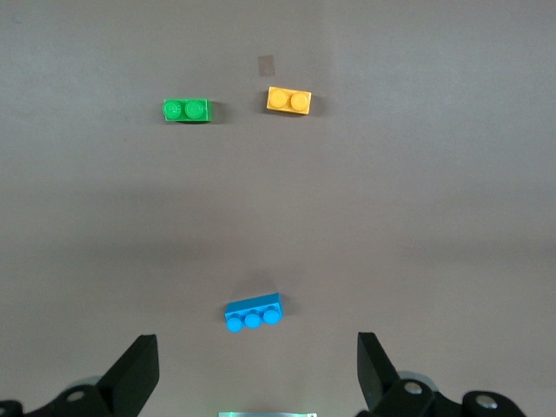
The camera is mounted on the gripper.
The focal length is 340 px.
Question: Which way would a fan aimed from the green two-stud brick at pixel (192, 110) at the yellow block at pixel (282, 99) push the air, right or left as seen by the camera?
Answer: Right

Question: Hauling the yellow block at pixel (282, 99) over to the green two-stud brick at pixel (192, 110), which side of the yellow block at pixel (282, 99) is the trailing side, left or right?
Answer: Right

